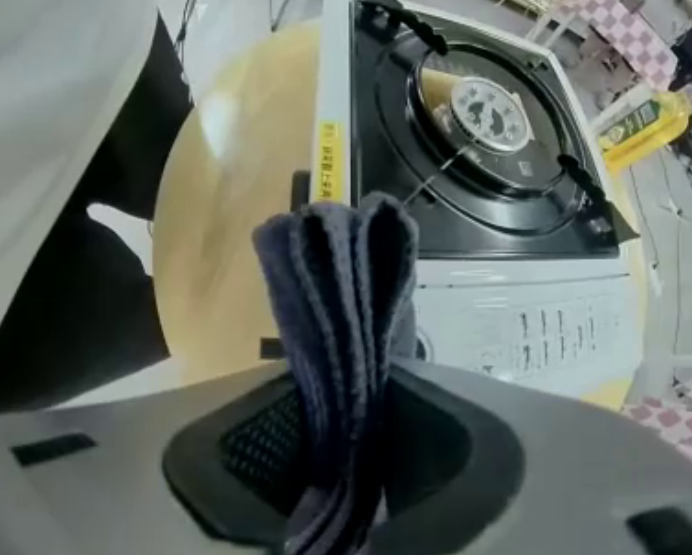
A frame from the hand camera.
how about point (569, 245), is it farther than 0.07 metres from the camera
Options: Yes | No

Yes

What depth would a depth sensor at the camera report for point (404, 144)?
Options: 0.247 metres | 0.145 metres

0.145 metres

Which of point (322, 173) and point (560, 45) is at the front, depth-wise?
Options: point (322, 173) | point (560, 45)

point (322, 173)

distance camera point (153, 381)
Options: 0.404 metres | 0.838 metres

0.838 metres

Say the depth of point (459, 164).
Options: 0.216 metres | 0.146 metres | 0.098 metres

0.146 metres

